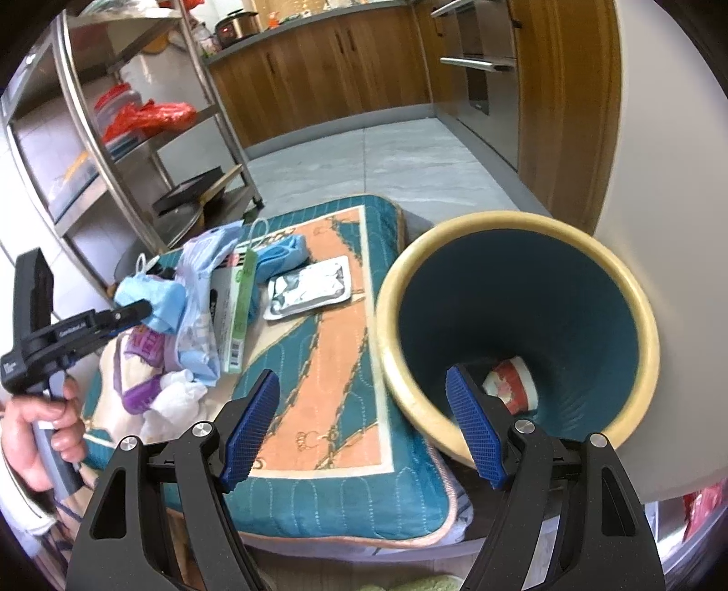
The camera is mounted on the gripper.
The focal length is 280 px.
Along the camera's depth axis, is the green-edged box at pixel 234,309 farther or closer than the red-and-white cup at pixel 509,382? Answer: closer
To bring the red-and-white cup at pixel 509,382 to the teal-and-orange cushion at pixel 318,387, should the robot move it toward the left or the right side of the image? Answer: left
The red-and-white cup at pixel 509,382 remains still. In the picture, must the teal wastebasket at pixel 523,291 travel down or up to get to it? Answer: down
The red-and-white cup at pixel 509,382 stays where it is. Does the foil pouch at pixel 309,286 need to be moved left or right to reach it? Answer: right
one word, left or right: which side of the teal wastebasket at pixel 523,291 is the green-edged box at pixel 234,309 on in the picture? Answer: left
